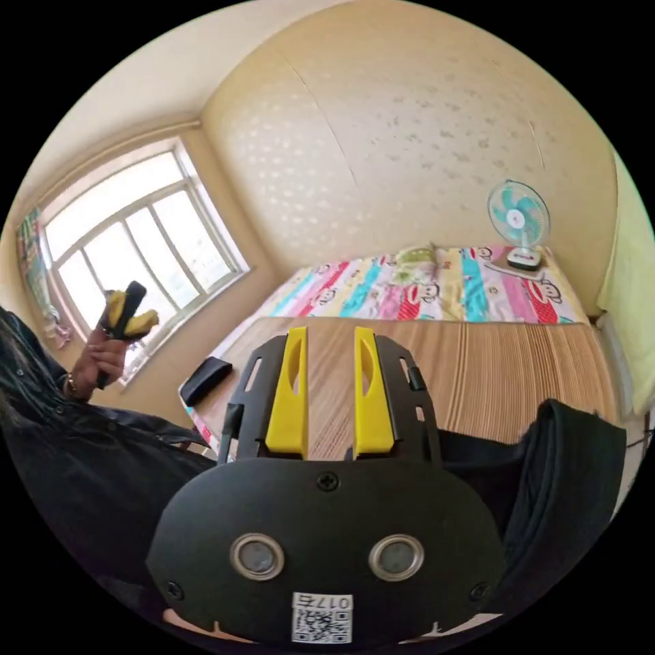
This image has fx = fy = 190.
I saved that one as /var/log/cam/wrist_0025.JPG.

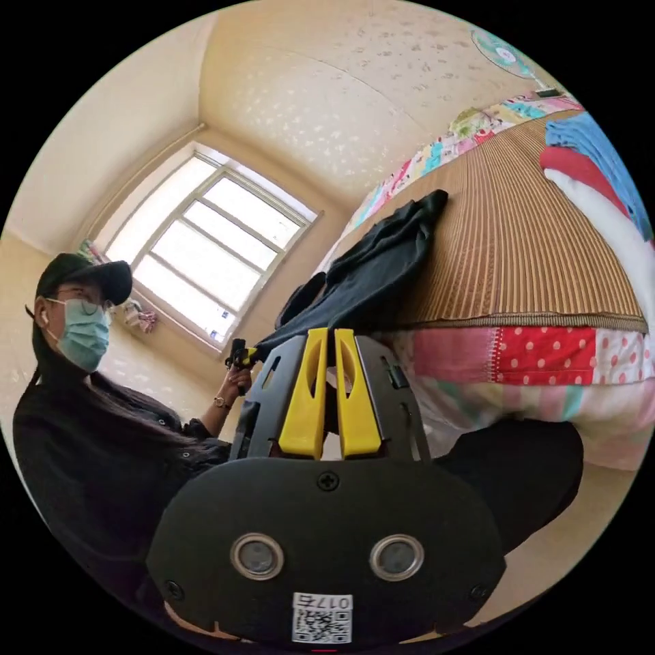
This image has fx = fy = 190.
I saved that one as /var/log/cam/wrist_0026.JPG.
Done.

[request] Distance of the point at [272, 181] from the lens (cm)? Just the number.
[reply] 166.6
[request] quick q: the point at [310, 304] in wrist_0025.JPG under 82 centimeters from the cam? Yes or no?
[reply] No
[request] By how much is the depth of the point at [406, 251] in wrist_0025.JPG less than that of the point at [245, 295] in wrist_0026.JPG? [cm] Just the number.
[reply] 60.1
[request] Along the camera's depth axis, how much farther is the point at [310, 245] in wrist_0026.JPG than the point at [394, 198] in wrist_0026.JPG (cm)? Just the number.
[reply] 104.2
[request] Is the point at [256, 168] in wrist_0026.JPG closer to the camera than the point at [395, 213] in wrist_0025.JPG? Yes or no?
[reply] No
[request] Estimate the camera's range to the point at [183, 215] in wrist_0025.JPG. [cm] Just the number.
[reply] 149.3
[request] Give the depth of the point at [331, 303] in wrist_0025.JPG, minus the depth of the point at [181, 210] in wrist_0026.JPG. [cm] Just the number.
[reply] -25.4
